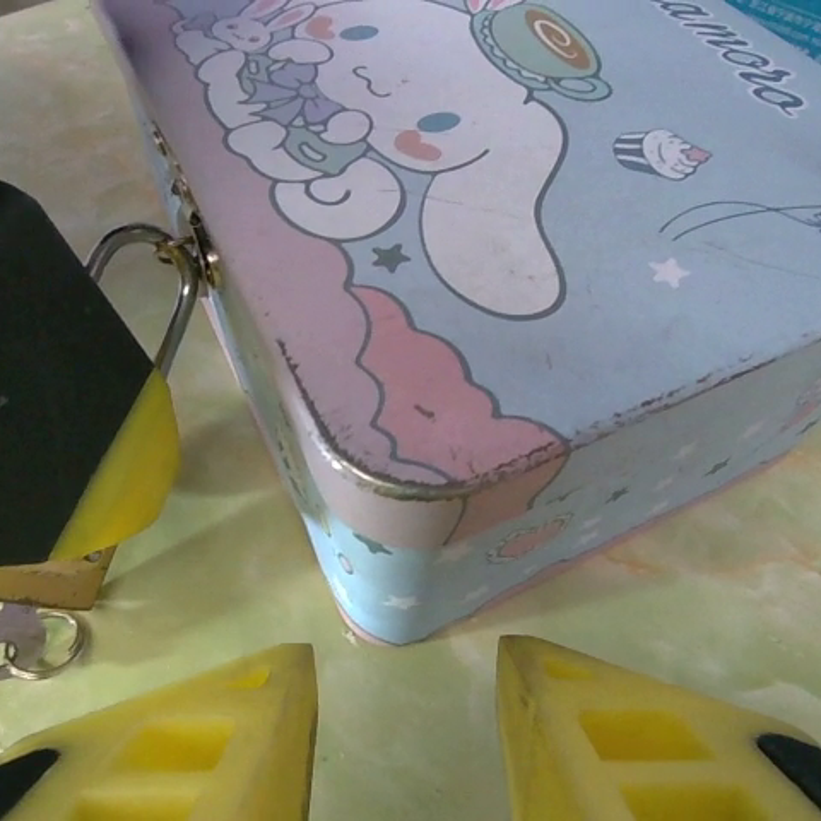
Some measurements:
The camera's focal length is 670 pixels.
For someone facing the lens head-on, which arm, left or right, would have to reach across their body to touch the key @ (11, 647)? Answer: Left.
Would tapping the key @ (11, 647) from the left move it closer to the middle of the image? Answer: Yes.
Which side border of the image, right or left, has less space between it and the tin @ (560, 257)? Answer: Right.
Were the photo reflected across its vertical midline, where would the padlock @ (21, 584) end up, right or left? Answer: Right.
